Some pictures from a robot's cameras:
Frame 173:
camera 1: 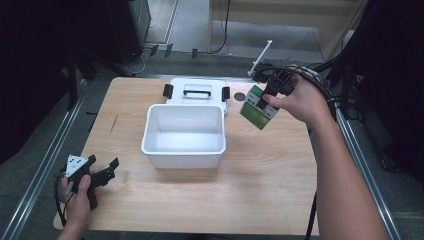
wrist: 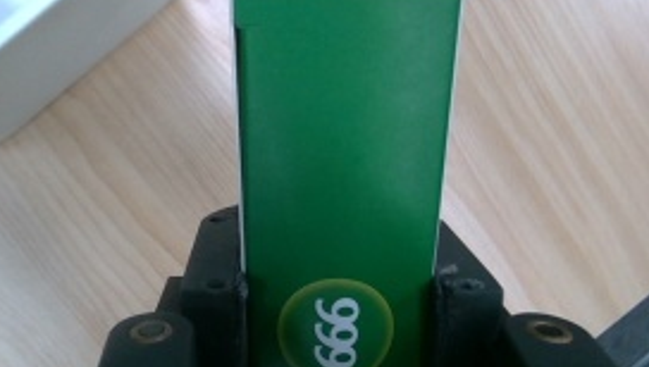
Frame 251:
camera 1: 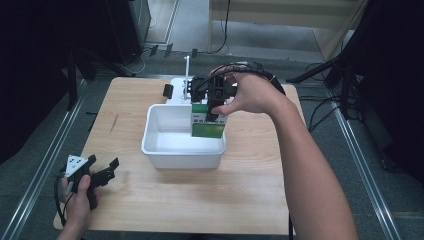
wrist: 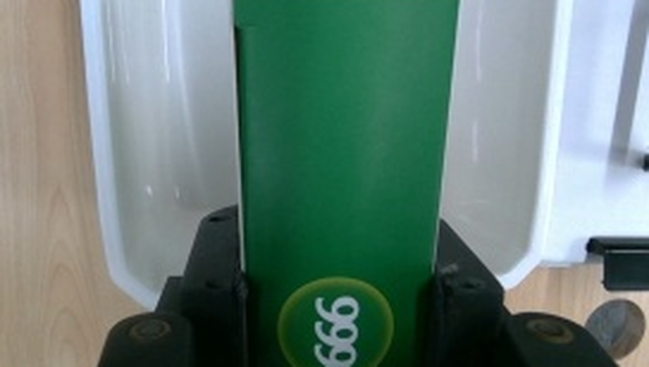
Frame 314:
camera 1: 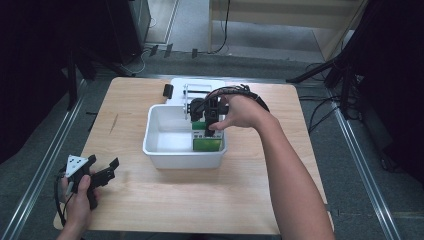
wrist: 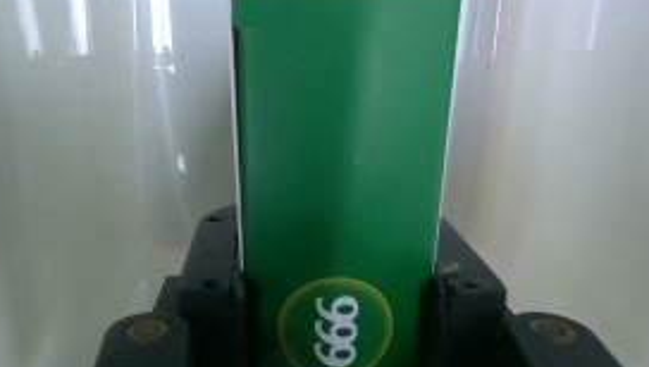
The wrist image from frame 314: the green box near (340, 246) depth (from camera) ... 79 millimetres
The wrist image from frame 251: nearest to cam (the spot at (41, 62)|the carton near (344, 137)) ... the carton near (344, 137)
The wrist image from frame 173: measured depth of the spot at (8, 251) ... 283 millimetres
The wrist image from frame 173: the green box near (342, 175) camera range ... 77 millimetres
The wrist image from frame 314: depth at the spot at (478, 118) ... 236 millimetres
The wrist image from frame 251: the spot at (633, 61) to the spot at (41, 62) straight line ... 343 millimetres
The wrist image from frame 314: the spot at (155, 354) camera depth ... 65 millimetres
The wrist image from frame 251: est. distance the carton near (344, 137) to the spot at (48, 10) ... 277 millimetres
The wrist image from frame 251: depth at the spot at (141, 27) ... 294 millimetres
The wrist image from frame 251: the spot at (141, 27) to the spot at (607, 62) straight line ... 270 millimetres
